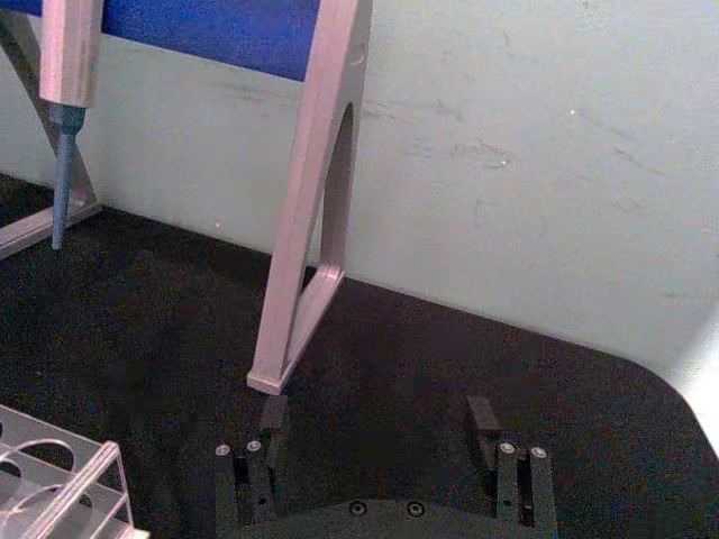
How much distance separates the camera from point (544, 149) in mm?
363

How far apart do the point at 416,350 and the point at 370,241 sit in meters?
0.120

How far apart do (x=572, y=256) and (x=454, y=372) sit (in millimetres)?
153

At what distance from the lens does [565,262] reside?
1.330ft

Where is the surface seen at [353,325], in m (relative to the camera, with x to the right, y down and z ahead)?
(-0.003, 0.050, 0.402)

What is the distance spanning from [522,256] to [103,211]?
0.447 meters

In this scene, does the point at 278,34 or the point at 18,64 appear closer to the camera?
the point at 278,34

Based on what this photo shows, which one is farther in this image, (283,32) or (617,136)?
(617,136)

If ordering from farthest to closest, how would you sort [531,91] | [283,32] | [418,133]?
[418,133]
[531,91]
[283,32]

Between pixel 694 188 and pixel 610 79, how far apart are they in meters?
0.114

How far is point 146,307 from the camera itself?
1.229ft

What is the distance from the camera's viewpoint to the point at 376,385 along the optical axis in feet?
1.141

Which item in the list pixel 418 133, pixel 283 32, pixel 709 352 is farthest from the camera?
pixel 709 352

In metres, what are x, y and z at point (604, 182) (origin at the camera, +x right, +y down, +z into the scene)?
(0.205, -0.072, 0.364)

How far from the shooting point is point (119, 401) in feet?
0.976

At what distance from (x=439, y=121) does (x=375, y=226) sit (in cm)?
11.5

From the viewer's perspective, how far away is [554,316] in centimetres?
43.5

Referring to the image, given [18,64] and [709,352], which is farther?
[709,352]

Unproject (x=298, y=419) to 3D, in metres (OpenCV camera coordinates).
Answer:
(-0.041, 0.105, 0.310)

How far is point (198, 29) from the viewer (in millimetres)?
263

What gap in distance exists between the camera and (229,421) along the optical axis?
299 millimetres

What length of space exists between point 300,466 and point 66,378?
17.4 centimetres

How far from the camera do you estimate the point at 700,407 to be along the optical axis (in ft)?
1.468
